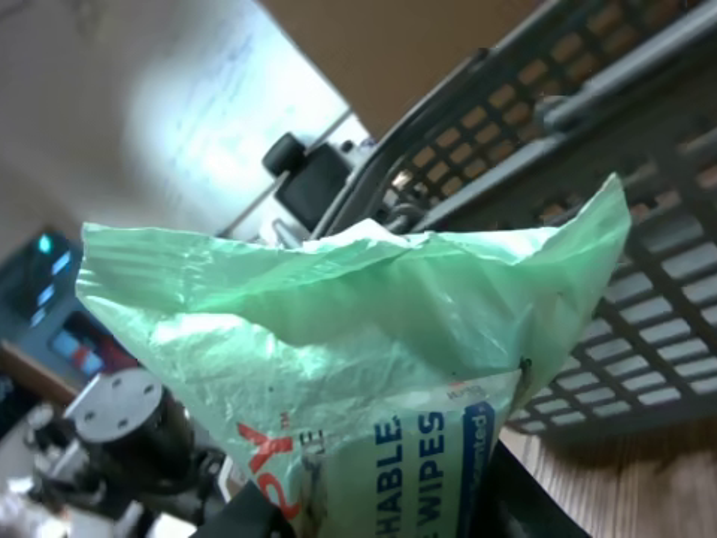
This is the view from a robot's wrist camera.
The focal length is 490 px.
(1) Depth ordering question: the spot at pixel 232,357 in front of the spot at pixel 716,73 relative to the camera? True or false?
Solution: true
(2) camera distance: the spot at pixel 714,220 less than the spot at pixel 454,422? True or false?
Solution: false
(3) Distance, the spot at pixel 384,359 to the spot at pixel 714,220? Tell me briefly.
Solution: 224 millimeters or so.
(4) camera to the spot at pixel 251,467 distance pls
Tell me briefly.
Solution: Roughly 65 millimeters.
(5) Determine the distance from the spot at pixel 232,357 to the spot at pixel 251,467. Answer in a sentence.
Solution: It comes to 15 millimeters.
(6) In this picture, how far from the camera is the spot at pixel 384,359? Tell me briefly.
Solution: 71 millimeters, roughly.
